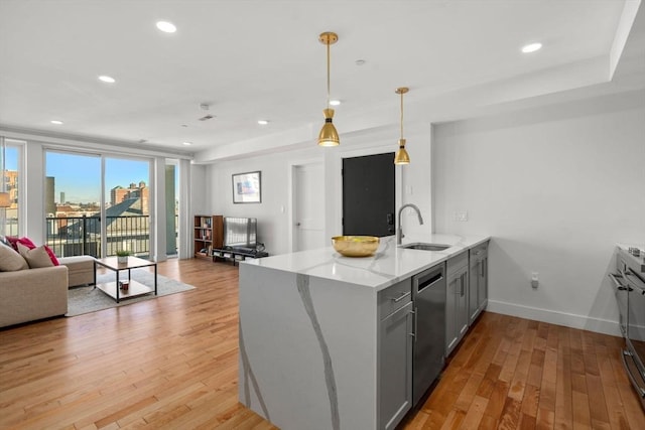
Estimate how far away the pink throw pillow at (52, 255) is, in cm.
387.0
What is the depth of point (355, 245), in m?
2.131
